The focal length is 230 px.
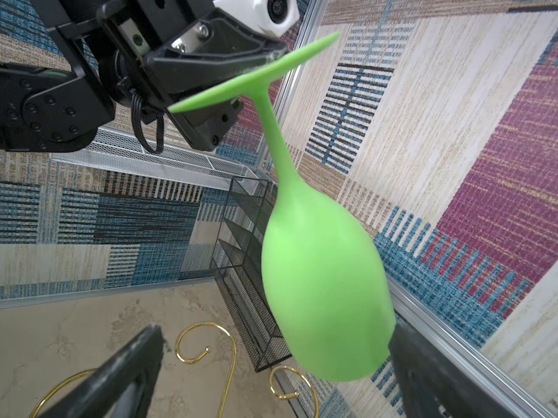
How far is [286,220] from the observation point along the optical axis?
0.13 metres

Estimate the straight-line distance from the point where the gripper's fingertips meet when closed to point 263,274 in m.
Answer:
0.05

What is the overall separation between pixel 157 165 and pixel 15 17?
299mm

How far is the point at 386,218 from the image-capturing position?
1.532 ft

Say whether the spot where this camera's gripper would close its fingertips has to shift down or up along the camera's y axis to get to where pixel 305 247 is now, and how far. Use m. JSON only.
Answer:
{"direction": "up", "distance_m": 0.031}

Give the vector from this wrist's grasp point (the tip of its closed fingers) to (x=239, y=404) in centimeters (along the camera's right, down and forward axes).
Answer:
(-8.5, 35.5, 42.8)

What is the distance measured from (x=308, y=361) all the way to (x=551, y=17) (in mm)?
494

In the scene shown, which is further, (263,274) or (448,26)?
(448,26)

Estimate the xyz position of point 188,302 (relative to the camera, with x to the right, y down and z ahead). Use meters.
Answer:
(-0.270, 0.261, 0.704)

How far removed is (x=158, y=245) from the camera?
0.72 metres

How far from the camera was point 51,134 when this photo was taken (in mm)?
191

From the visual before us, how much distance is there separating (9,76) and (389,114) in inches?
20.51

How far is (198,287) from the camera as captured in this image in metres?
0.77

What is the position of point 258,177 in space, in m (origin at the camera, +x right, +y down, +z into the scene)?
(-0.061, -0.088, 0.709)

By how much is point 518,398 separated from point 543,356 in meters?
0.07

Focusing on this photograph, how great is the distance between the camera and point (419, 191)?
42.4 cm

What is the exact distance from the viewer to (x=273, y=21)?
8.06 inches

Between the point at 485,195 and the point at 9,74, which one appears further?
the point at 485,195

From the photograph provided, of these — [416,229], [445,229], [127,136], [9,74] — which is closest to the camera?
[9,74]

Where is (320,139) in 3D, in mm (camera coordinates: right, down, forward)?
(107, -167, 606)

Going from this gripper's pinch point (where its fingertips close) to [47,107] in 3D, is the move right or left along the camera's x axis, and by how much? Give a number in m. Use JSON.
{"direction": "left", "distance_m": 0.180}

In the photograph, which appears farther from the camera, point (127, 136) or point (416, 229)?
point (127, 136)

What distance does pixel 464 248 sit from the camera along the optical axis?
0.37 metres

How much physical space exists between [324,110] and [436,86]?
0.835ft

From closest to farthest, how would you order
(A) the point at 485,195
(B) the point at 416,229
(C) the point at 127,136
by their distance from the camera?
1. (A) the point at 485,195
2. (B) the point at 416,229
3. (C) the point at 127,136

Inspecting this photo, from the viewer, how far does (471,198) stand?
366mm

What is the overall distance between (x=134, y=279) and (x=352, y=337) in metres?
0.79
